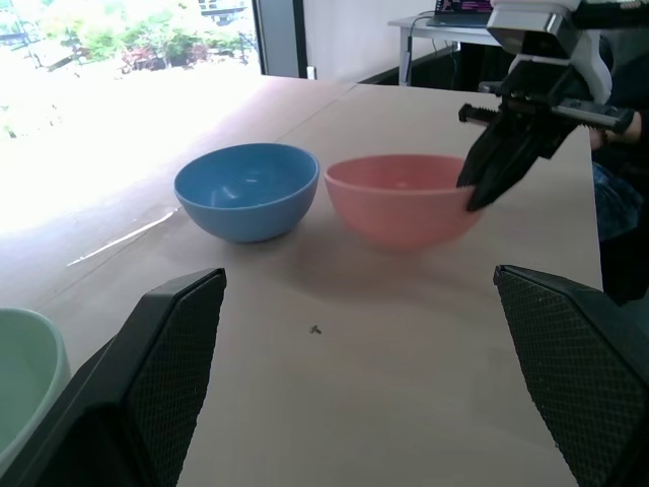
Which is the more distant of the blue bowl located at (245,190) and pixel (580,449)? The blue bowl located at (245,190).
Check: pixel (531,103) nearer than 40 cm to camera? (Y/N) Y.
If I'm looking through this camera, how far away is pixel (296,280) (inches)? About 12.1 in.
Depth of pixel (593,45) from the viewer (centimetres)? About 24.3 cm.
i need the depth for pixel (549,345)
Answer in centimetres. About 7.8 cm.
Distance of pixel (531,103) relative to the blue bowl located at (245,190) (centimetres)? About 26.0 cm.
